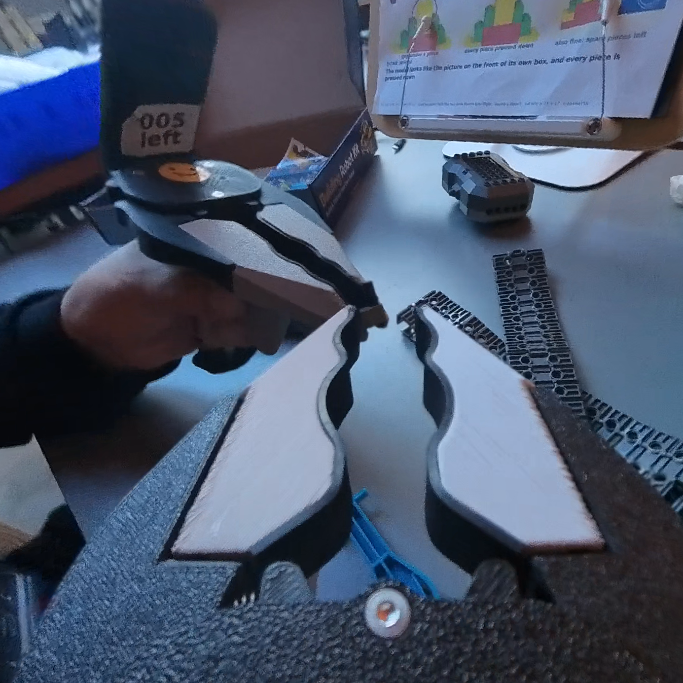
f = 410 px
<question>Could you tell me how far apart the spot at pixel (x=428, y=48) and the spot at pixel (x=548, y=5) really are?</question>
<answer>119 millimetres or so.</answer>
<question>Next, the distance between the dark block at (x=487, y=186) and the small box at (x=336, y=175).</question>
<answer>Best guess: 186 millimetres.</answer>
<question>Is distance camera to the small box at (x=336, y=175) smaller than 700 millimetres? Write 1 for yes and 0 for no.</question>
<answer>1</answer>
